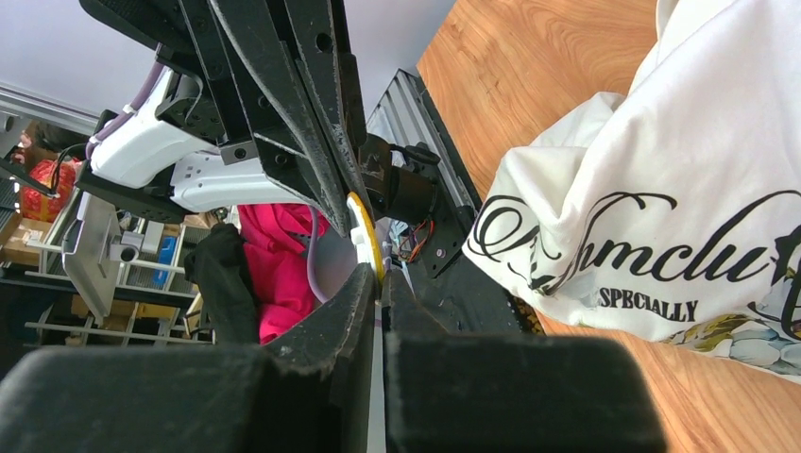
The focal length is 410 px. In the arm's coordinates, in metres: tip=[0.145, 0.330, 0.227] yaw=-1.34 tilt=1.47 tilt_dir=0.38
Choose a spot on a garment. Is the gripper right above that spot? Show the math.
Garment: at (635, 233)
Where the gripper would land: (583, 324)
Gap right in the picture ≈ 0.046 m
Gap up in the picture ≈ 0.027 m
Picture right, in the arm's axes = (cos(yaw), sin(yaw)) = (cos(-1.34), sin(-1.34)) = (0.229, -0.973)
Picture up, in the arm's axes = (-sin(yaw), cos(yaw)) = (0.973, 0.229)
Move = gap right * picture right + gap up * picture up = 0.046 * (0.229, -0.973) + 0.027 * (0.973, 0.229) = (0.037, -0.039) m
Target = tip + move = (0.145, 0.330) + (0.037, -0.039) = (0.182, 0.291) m
Distance to move = sqrt(0.037^2 + (-0.039)^2) = 0.054 m
Lined up (within 0.02 m)? 0.054 >= 0.02, so no
